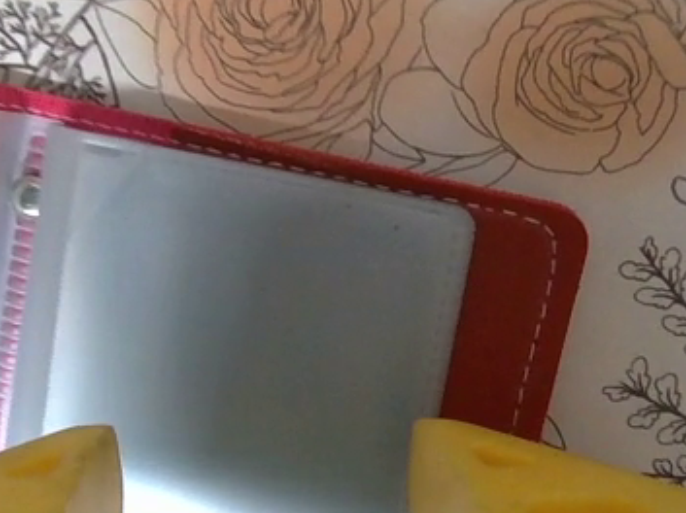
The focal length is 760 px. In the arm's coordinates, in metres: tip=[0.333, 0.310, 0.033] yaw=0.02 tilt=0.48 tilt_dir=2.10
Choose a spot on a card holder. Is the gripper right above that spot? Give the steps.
Card holder: pixel (257, 306)
Spot straight below the gripper: (292, 412)
Gap right in the picture ≈ -0.005 m
Gap up in the picture ≈ 0.015 m
Picture right, in the arm's axes = (cos(yaw), sin(yaw)) = (cos(0.02), sin(0.02)) = (1.000, 0.020)
Picture up, in the arm's axes = (-sin(yaw), cos(yaw)) = (-0.020, 1.000)
Move = gap right * picture right + gap up * picture up = -0.005 * (1.000, 0.020) + 0.015 * (-0.020, 1.000) = (-0.005, 0.015) m
Target = tip + move = (0.333, 0.310) + (-0.005, 0.015) = (0.328, 0.325) m
Distance to move = sqrt((-0.005)^2 + 0.015^2) = 0.016 m
Lined up (within 0.02 m)? 0.016 < 0.02, so yes
